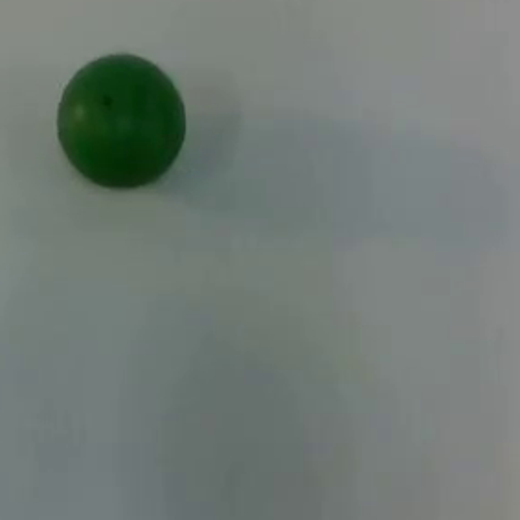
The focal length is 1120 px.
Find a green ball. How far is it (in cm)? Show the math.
Position in the image: (120, 118)
Endpoints: (120, 54), (120, 188)
Span in the image = 188 - 54 = 134 px
Physical span: about 4.4 cm
Depth = focal length * physical span / span in the image = 1120 * 4.4 / 134 = 36.8 cm
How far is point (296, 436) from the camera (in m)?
0.38
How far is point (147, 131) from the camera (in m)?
0.37
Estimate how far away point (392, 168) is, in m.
0.40
